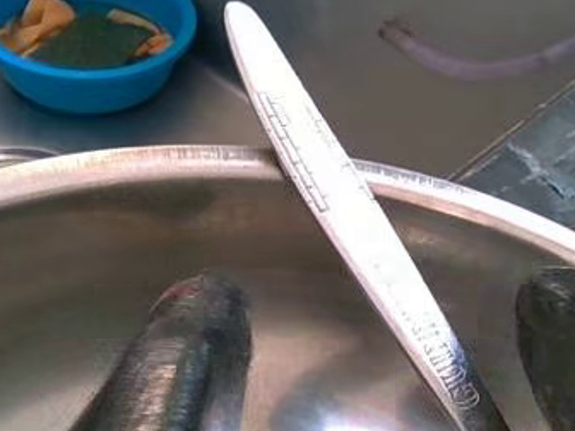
Operator: At what distance from the camera does pixel (106, 110) appear?
Options: 311 millimeters | 525 millimeters
Robot: 525 millimeters
Operator: At what distance from the camera does the long flat steel utensil handle located at (348, 231) appear?
Options: 310 millimeters | 113 millimeters | 512 millimeters | 187 millimeters
Robot: 113 millimeters
Operator: At what distance from the camera does pixel (161, 324) appear?
Options: 83 millimeters | 171 millimeters | 41 millimeters
Robot: 83 millimeters
Operator: At what distance from the camera does pixel (146, 0) appear?
Options: 1176 millimeters | 578 millimeters | 2393 millimeters | 284 millimeters
Robot: 578 millimeters
Operator: At what distance from the camera does pixel (0, 360) appear?
Options: 54 millimeters | 117 millimeters
Robot: 117 millimeters
Operator: At what distance from the camera does pixel (248, 197) appear?
Options: 73 millimeters | 123 millimeters | 209 millimeters | 43 millimeters
Robot: 123 millimeters
